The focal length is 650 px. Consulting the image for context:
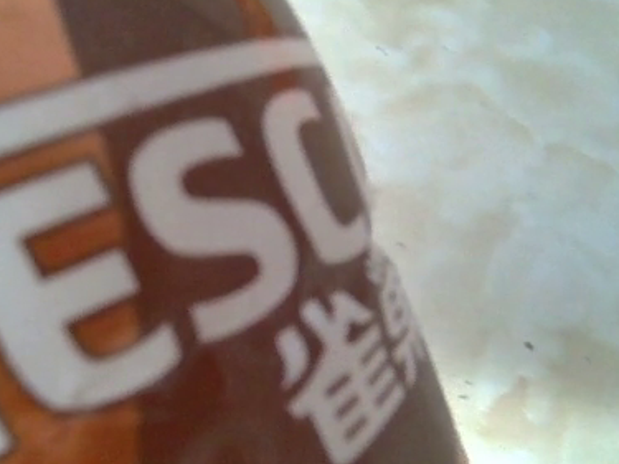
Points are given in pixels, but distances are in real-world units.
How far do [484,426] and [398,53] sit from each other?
0.109m

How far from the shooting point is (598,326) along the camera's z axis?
176mm

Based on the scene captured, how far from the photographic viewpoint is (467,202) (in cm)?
18.8

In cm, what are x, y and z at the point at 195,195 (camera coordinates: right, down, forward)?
(-0.9, -0.3, 5.2)

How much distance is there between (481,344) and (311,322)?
13.5cm

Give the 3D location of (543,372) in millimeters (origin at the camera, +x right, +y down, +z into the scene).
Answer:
(62, 38, 177)

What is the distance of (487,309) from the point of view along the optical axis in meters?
0.182

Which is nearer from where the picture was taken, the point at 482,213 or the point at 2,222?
the point at 2,222

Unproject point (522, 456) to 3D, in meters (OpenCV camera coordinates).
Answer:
(0.056, 0.060, 0.175)

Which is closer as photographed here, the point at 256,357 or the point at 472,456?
the point at 256,357

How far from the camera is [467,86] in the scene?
19.2 centimetres

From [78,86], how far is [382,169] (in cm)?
15.2

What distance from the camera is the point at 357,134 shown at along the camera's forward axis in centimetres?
19.7

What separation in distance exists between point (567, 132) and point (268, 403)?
0.156m

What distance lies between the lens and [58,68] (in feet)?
0.152

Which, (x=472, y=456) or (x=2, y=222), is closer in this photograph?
(x=2, y=222)

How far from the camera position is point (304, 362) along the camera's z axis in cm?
5.6

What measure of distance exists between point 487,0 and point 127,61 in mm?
167

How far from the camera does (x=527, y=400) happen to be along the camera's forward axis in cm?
17.7

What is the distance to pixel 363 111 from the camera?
198 millimetres

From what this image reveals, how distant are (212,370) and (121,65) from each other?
0.025 m
